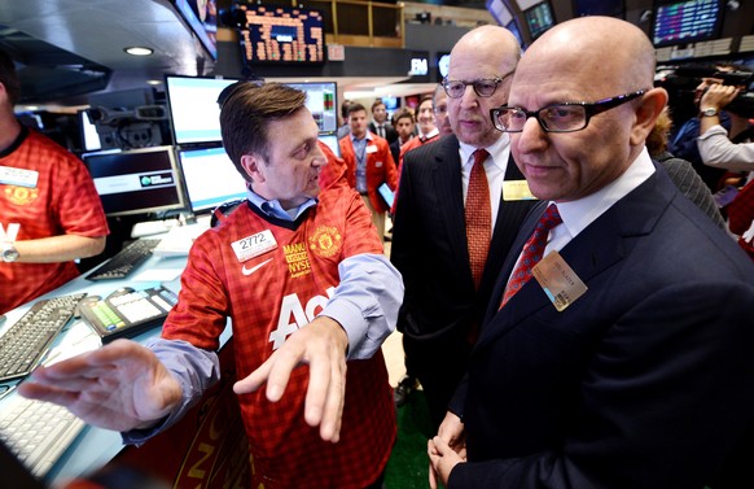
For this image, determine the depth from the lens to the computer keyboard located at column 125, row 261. Roughly 154.0 centimeters.
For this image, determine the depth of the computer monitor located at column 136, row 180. Roughly 171.1 centimeters.
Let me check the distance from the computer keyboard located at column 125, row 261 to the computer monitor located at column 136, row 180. It's about 35.3 centimeters.
